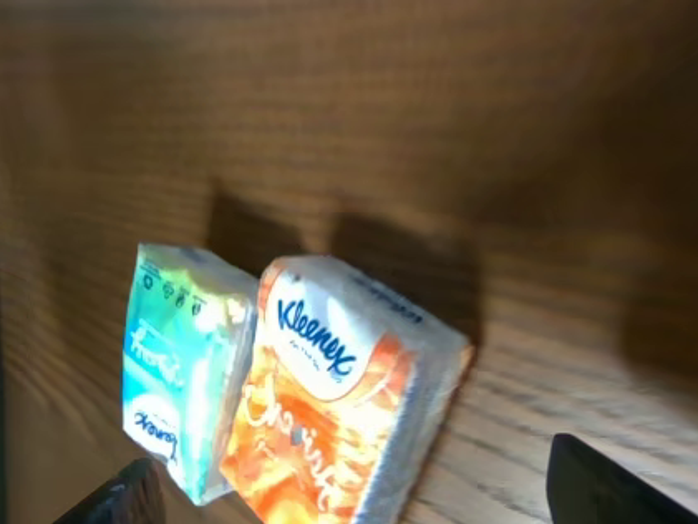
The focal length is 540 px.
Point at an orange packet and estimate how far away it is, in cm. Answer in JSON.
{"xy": [362, 359], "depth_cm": 12.4}
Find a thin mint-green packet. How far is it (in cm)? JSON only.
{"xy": [191, 305], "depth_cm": 16.2}
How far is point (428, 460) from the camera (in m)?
0.15
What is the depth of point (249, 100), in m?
0.18
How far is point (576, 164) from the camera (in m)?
0.12
